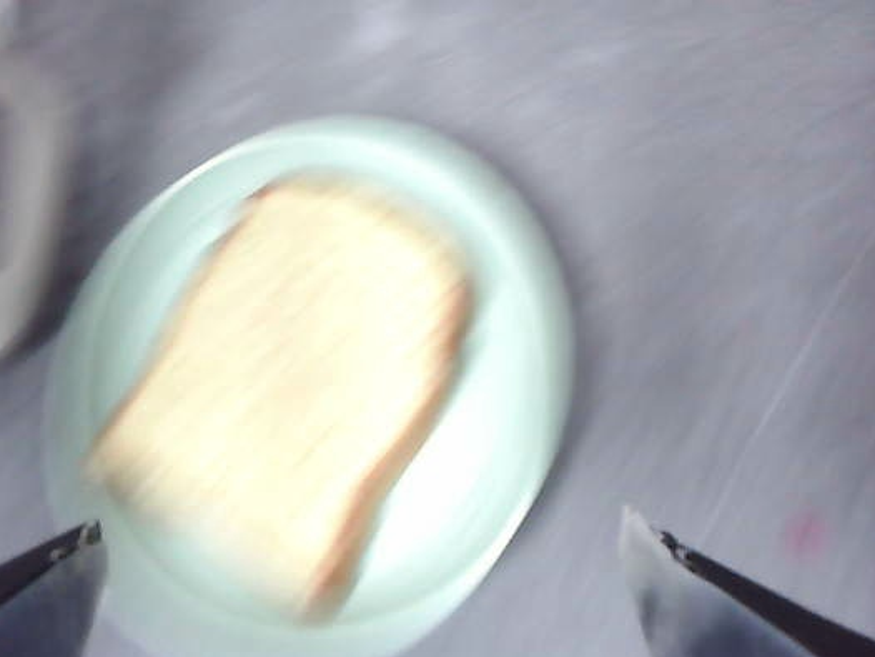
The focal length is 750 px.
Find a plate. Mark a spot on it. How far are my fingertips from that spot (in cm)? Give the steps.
Where the fingertips would meet: at (371, 541), depth ≈ 13.4 cm
Plate: at (449, 516), depth ≈ 25.5 cm
Forward = object depth - fingertip depth = 25.5 - 13.4 = 12.1 cm
Right of the fingertips ≈ 2.6 cm
Down from the fingertips ≈ 1.5 cm
Straight-line distance = sqrt(forward^2 + right^2 + down^2) = sqrt(12.1^2 + 2.6^2 + 1.5^2) = 12.5 cm
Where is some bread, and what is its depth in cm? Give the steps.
Pixel: (286, 398)
Edges: (205, 544), (403, 209)
Span in pixels = sqrt((403 - 205)^2 + (544 - 209)^2) = 389 px
True span ≈ 14.8 cm
Distance = focal length * true span / span in pixels = 750 * 14.8 / 389 = 28.5 cm
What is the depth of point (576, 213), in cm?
26.1
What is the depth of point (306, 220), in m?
0.28
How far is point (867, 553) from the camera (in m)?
0.21
